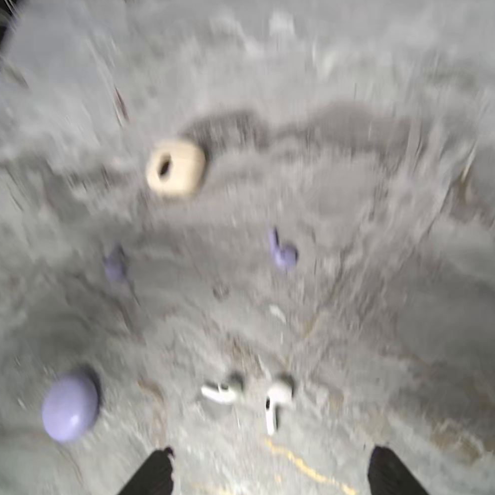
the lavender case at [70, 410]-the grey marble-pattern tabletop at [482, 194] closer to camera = the grey marble-pattern tabletop
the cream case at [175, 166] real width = 2.1 inches
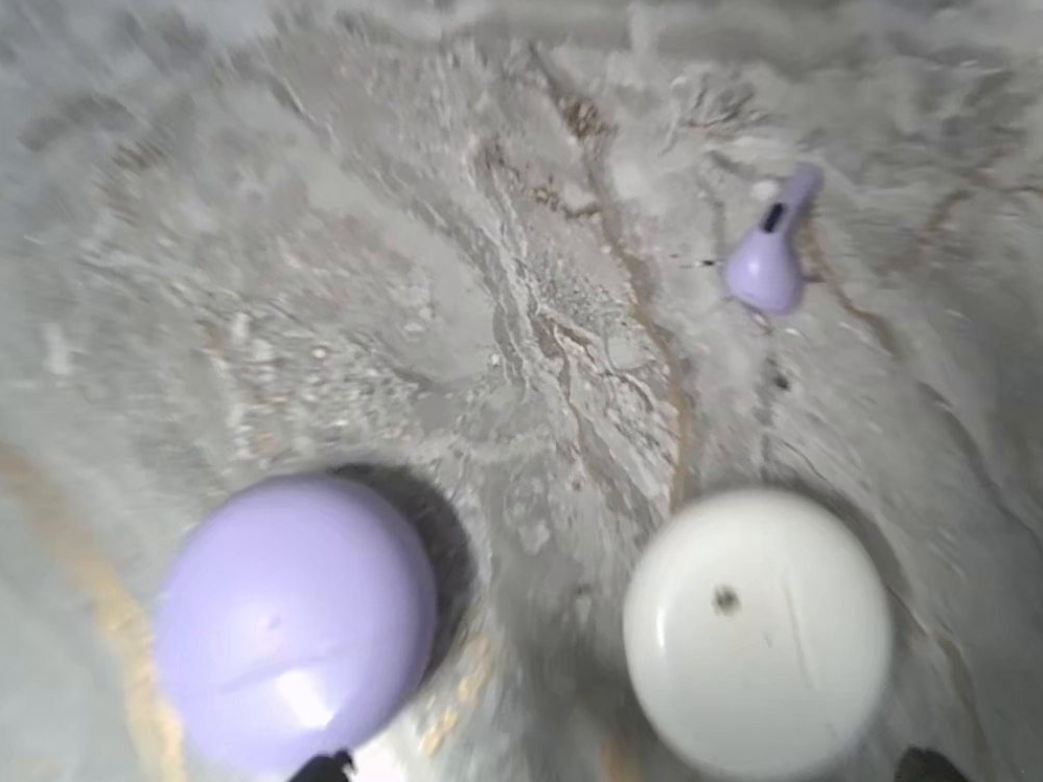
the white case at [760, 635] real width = 2.1 inches
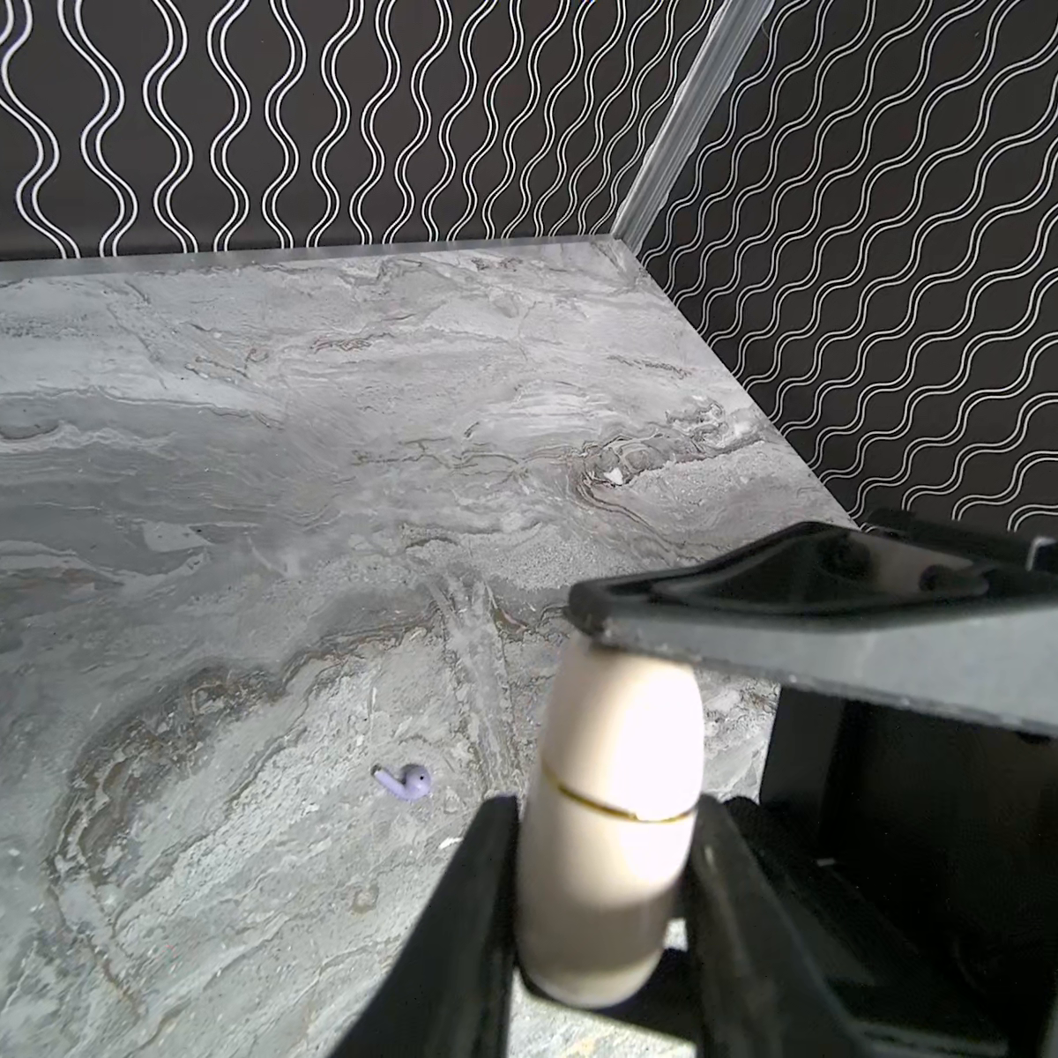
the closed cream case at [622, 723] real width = 0.9 inches
